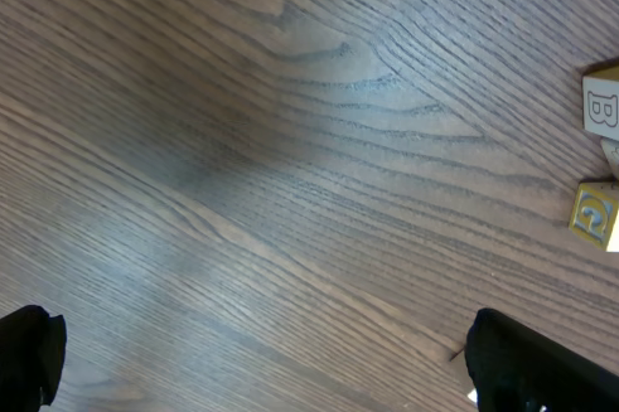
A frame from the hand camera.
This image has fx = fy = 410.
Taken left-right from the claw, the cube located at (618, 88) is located 0.174 meters to the right.
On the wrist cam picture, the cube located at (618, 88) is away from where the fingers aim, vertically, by 0.029 meters up.
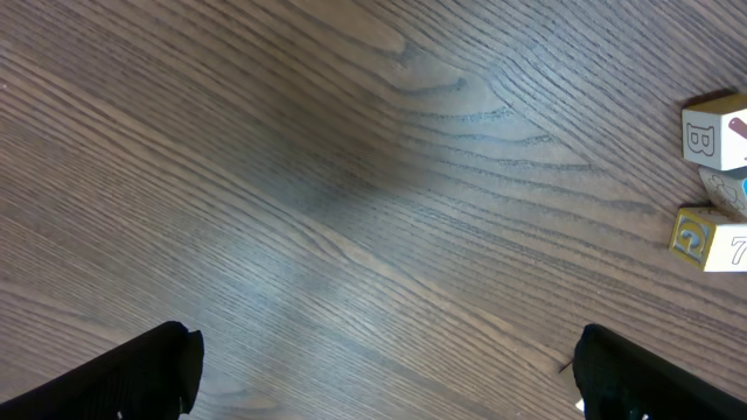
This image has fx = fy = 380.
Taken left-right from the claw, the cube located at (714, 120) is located 0.175 meters to the right.
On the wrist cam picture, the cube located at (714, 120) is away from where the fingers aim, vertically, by 0.029 meters up.
